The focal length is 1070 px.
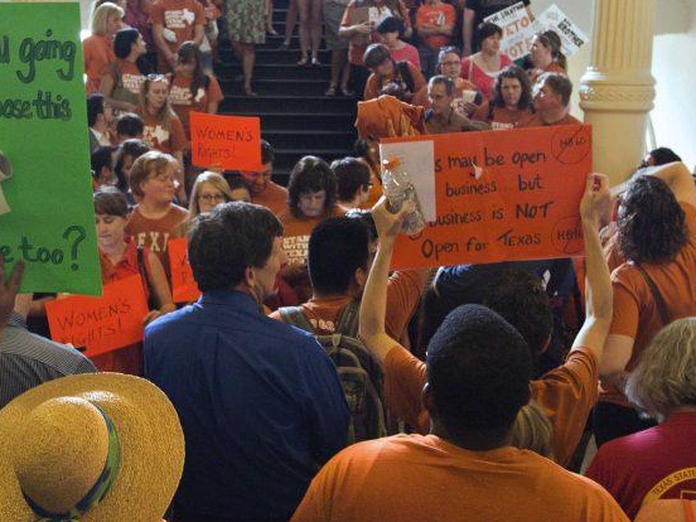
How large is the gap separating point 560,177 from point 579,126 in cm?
17

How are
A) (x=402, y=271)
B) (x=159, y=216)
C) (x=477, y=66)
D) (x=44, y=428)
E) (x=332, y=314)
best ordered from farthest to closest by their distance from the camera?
(x=477, y=66) → (x=159, y=216) → (x=402, y=271) → (x=332, y=314) → (x=44, y=428)

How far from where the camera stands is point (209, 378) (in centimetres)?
304

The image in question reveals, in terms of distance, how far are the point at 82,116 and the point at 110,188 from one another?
89.7 inches

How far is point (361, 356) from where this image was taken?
344 cm

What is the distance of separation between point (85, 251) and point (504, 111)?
630cm

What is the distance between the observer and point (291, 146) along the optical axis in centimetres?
1161

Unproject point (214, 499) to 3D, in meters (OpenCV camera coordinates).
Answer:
(-0.38, 0.69, 3.05)

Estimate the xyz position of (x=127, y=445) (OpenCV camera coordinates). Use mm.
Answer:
(-428, 360, 2035)

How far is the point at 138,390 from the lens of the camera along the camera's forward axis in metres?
2.22

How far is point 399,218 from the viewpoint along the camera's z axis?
3378mm

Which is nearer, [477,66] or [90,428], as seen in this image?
[90,428]

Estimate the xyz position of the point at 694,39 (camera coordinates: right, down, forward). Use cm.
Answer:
(577, -370, 1923)

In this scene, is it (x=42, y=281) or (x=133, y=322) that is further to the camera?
(x=133, y=322)

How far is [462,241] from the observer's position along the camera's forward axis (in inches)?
145

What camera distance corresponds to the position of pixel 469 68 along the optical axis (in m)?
9.93

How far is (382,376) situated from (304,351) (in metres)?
0.41

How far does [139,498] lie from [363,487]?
434 mm

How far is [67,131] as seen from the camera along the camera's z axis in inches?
96.0

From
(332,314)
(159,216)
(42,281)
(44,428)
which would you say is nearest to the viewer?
(44,428)

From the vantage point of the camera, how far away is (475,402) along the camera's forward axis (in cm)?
204

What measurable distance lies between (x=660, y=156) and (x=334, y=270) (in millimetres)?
3317

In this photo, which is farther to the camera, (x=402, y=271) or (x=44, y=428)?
(x=402, y=271)
